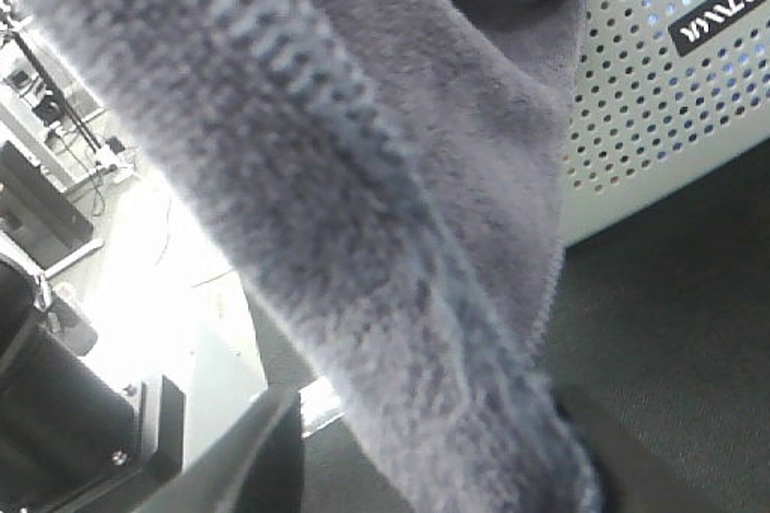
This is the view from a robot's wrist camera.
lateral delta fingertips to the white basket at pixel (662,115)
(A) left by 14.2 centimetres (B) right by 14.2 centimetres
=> B
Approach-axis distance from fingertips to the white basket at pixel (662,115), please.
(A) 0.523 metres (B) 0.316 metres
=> B
